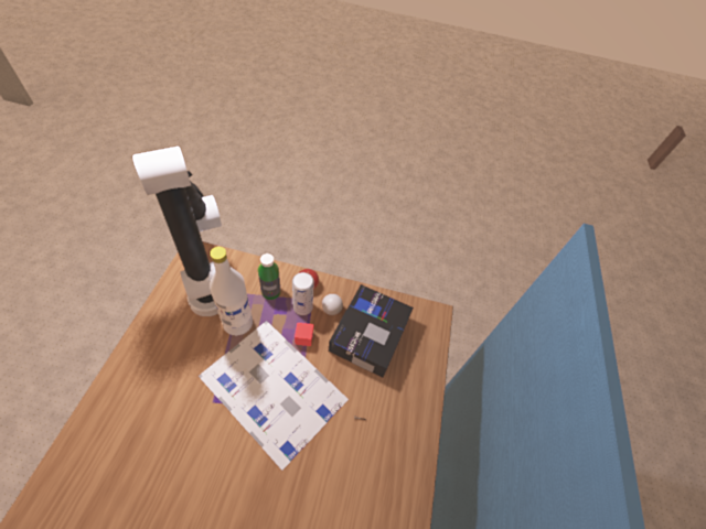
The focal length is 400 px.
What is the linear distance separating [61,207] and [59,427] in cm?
133.8

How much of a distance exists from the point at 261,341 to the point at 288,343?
2.67 inches

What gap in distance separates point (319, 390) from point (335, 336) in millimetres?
135

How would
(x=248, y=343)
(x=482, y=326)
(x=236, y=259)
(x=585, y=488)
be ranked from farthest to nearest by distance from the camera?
1. (x=482, y=326)
2. (x=236, y=259)
3. (x=248, y=343)
4. (x=585, y=488)

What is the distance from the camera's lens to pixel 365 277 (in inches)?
91.10

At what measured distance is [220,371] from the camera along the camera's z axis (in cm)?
96.8

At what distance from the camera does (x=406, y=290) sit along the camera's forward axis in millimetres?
2288

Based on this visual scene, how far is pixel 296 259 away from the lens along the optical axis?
2338 millimetres

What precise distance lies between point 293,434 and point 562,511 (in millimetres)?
537

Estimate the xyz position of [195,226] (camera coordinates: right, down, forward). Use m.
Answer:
(-0.348, -0.084, 0.883)

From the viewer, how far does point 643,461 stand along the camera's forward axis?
1.860 meters

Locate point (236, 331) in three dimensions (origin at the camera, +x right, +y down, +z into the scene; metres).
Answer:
(-0.295, 0.169, 1.009)

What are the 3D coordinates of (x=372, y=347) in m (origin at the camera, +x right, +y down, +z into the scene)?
(0.047, 0.205, 0.979)

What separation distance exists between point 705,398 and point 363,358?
2179 mm

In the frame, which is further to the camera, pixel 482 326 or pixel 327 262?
pixel 327 262

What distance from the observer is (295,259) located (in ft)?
7.668

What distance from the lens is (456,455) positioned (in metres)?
1.263

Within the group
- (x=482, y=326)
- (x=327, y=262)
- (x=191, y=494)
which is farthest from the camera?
(x=327, y=262)

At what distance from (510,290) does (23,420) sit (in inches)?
97.75

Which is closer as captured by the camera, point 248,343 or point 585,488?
point 585,488

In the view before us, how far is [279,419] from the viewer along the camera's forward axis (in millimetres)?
917

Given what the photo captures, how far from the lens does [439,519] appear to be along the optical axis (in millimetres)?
1265

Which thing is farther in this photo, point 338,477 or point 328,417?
point 328,417
